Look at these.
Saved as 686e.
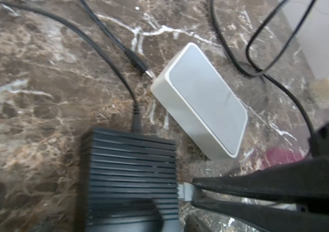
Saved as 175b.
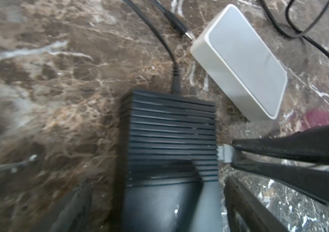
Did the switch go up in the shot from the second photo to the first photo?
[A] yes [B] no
B
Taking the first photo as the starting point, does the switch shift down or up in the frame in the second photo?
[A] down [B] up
B
